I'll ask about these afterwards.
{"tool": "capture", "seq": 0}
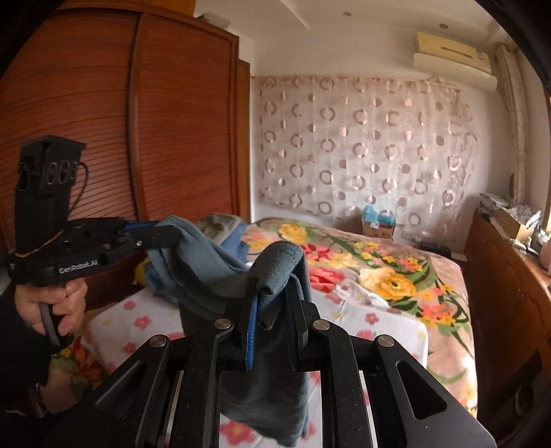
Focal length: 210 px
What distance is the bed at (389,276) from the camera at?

0.99 metres.

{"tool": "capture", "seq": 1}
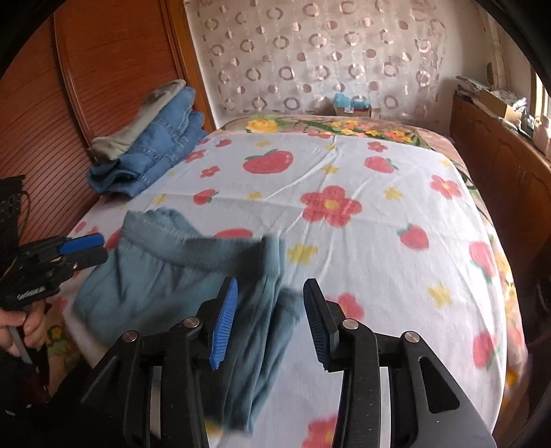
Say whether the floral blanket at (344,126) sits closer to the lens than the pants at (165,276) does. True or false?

False.

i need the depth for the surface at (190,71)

1.60 metres.

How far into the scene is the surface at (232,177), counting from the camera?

0.30 metres.

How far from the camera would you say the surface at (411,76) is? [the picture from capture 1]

1.15 metres.

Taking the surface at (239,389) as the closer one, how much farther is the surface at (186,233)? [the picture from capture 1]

0.12 metres.

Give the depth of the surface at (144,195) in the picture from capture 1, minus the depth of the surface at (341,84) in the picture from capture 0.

-1.28 metres.

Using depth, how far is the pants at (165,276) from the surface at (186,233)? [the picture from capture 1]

0.06 metres.

